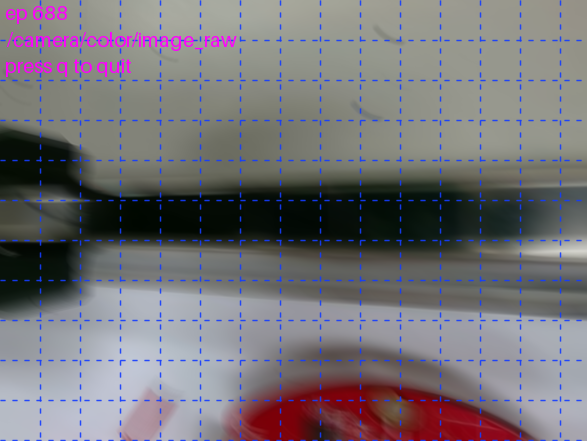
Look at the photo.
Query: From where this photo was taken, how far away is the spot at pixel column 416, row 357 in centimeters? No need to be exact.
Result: About 10 cm.
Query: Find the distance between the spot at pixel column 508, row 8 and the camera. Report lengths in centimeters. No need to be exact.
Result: Roughly 10 cm.
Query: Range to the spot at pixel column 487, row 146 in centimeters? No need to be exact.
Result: The camera is 9 cm from the spot at pixel column 487, row 146.
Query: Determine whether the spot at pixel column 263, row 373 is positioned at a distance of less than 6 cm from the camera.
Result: no
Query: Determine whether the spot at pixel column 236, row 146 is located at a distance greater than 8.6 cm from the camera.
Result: yes
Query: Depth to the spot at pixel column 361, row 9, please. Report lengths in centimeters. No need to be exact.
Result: Around 11 cm.
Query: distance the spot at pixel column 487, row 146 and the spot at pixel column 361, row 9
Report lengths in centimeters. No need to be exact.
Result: The distance is about 4 cm.
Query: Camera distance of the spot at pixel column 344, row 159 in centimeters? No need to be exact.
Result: 10 cm, roughly.
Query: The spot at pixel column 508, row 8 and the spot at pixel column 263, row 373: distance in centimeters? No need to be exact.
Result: The distance is about 10 cm.
